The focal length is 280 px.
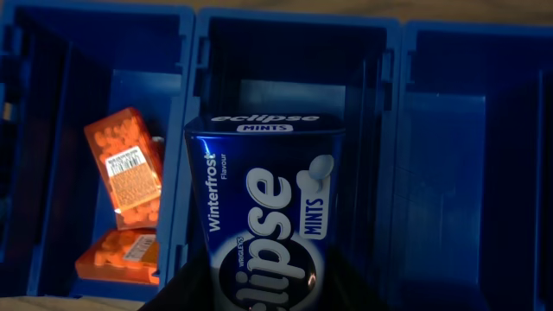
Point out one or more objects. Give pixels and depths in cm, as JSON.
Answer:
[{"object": "blue mint tin", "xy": [263, 216], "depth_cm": 6.6}]

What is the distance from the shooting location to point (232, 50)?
169 millimetres

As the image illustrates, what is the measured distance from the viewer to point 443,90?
20.1 cm

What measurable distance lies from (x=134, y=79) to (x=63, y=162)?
0.08 m

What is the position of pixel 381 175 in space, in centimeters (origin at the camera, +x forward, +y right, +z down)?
(12.9, 4.9, 0.8)

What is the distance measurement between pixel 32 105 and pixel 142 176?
0.07 m

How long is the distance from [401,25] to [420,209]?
0.428ft

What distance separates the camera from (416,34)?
0.14m

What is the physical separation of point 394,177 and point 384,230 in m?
0.02

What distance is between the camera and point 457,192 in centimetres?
20.4

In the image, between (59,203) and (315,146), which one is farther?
(59,203)

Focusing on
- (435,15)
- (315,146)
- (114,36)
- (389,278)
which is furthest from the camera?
(435,15)

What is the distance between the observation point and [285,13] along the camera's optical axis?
0.14 meters

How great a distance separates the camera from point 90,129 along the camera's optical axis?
18.7 centimetres

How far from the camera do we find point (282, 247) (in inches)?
2.68

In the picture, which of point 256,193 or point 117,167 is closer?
point 256,193

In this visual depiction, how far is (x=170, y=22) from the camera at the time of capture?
148 mm

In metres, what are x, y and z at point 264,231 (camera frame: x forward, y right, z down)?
(0.067, -0.002, 0.017)
